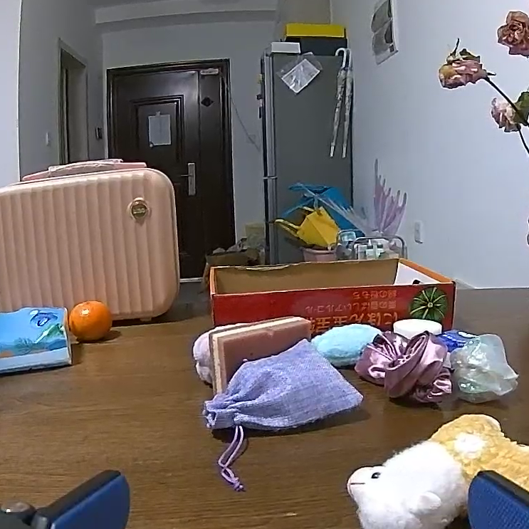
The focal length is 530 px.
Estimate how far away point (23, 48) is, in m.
2.449
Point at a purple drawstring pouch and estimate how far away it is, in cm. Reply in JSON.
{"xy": [289, 390], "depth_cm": 45.8}
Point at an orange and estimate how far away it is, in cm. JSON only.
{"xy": [91, 320], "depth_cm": 72.0}
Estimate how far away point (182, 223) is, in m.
5.056
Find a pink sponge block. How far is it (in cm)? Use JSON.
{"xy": [238, 345], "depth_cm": 50.1}
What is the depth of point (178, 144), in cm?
479.9
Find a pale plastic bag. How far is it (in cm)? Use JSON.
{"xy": [483, 374], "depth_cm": 48.7}
